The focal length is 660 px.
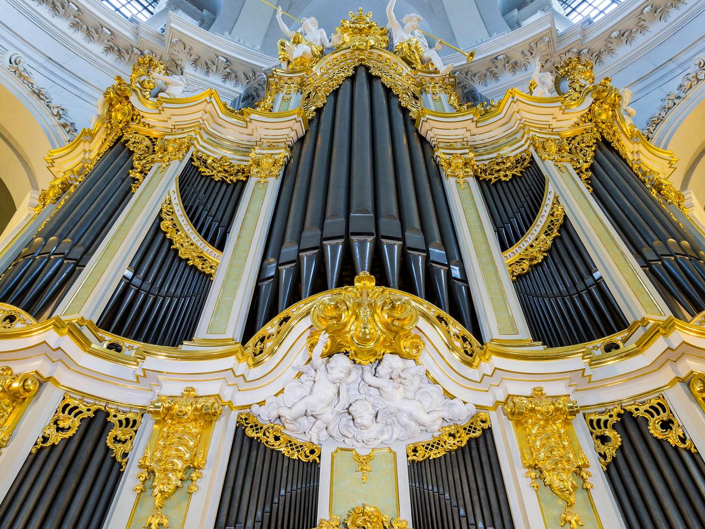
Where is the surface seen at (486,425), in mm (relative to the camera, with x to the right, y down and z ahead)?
(838, 1003, 4123)

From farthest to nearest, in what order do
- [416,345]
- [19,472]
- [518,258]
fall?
1. [518,258]
2. [416,345]
3. [19,472]

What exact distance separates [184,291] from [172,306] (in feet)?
0.78

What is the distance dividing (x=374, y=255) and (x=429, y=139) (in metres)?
3.03

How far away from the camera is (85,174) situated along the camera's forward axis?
6978 millimetres

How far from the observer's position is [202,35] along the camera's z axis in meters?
11.2

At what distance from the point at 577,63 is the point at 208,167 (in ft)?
15.3

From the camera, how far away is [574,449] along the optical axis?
12.8 ft

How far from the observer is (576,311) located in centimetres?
518

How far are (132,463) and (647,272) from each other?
392 centimetres

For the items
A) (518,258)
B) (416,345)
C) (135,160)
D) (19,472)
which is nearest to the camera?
(19,472)

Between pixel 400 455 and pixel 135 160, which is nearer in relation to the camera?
pixel 400 455

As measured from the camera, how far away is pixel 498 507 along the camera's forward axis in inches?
145

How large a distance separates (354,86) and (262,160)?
2.53m

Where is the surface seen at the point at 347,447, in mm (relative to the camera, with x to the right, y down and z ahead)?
(-30, 1108, 4009)

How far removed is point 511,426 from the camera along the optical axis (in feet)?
13.1

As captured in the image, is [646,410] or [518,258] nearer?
[646,410]

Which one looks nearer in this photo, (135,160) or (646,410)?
(646,410)

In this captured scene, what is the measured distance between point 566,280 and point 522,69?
7.15 meters

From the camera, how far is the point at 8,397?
12.6 feet

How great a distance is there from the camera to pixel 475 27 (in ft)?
44.1

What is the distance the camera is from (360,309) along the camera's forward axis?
4.38 metres

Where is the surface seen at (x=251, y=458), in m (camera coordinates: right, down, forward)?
(-0.60, 1.16, 3.97)
